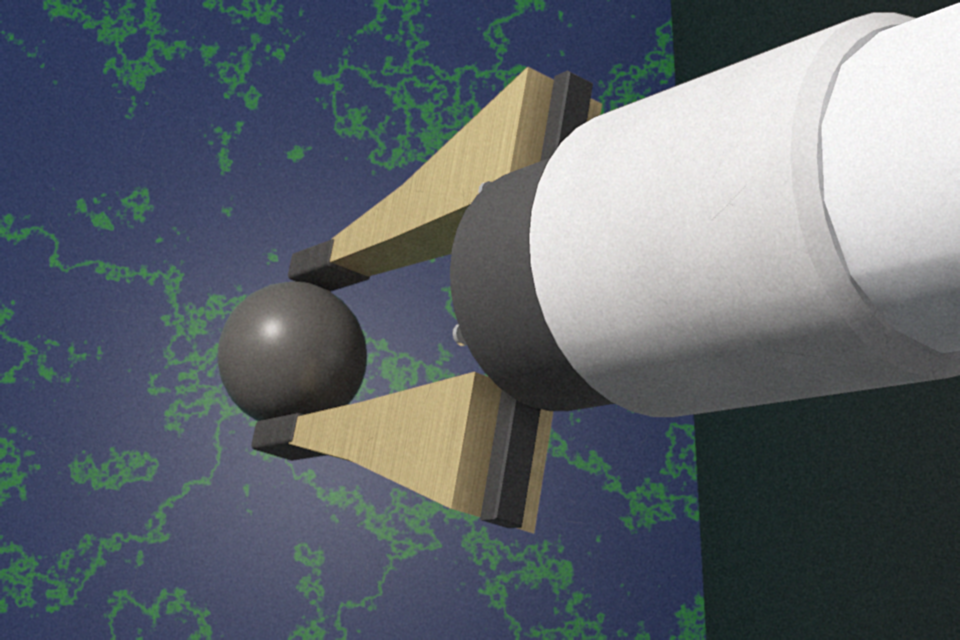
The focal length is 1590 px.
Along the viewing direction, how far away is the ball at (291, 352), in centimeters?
~43.8 cm
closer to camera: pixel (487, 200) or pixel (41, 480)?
Pixel (487, 200)
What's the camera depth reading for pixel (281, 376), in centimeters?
~43.8 cm
